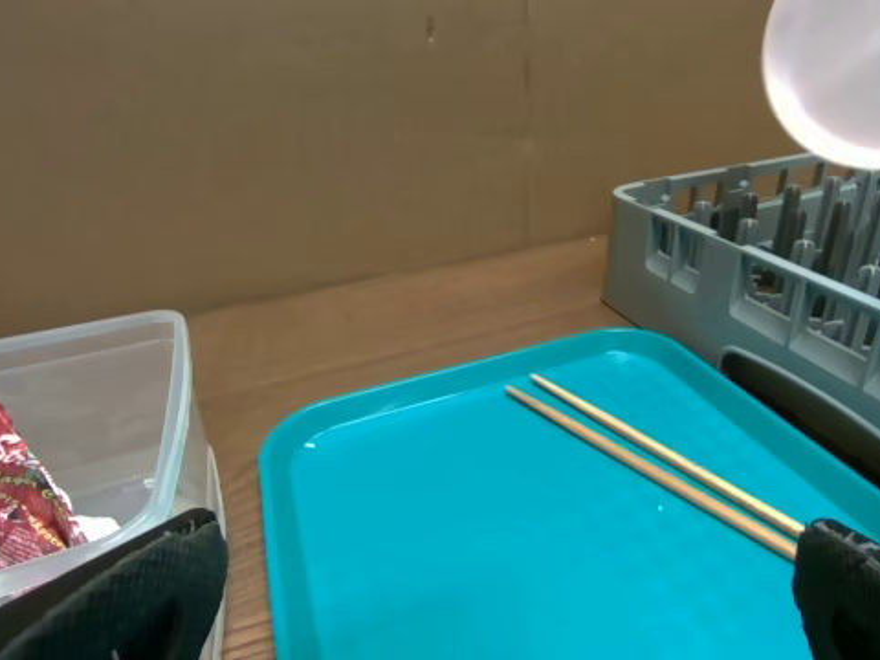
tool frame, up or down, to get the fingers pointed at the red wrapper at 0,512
Move the gripper down.
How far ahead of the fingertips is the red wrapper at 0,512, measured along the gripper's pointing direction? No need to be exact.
Approximately 0.11 meters.
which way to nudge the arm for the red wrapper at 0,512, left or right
Pretty sure it's left.
